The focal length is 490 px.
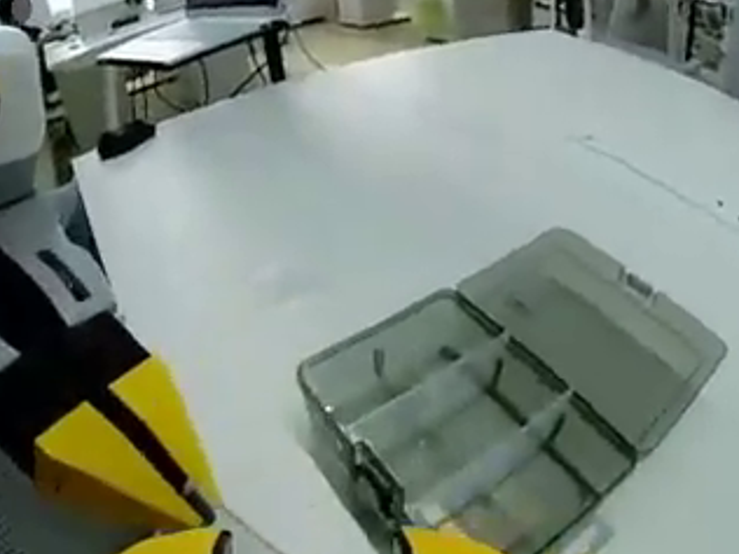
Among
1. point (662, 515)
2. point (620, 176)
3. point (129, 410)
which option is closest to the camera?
point (129, 410)

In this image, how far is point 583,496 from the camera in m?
0.25

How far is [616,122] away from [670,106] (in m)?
0.21

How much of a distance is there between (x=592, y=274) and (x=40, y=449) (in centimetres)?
34.9

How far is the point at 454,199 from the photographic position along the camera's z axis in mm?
494

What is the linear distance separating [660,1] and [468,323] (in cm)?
213.7

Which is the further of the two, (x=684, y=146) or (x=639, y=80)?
(x=639, y=80)

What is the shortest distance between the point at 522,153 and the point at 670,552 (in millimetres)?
473

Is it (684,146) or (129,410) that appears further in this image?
(684,146)

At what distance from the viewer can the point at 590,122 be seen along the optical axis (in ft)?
2.15

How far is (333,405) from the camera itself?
0.30m

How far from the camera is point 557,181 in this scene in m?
0.52

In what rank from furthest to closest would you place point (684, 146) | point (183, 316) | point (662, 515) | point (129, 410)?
point (684, 146)
point (183, 316)
point (662, 515)
point (129, 410)

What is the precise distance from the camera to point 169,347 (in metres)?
0.35

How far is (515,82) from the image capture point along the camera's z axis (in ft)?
2.61

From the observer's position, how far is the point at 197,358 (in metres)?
0.34

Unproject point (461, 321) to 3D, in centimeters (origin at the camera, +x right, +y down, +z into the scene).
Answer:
(6.1, 2.8, 31.8)

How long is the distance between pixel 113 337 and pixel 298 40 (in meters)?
4.59

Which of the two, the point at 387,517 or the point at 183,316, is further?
the point at 183,316

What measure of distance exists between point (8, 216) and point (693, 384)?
355 mm

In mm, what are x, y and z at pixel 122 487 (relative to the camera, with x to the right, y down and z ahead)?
(-59, 52, 102)

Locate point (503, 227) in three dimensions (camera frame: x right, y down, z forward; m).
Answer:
(0.128, -0.047, 0.454)

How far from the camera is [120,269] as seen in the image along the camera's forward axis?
1.420ft
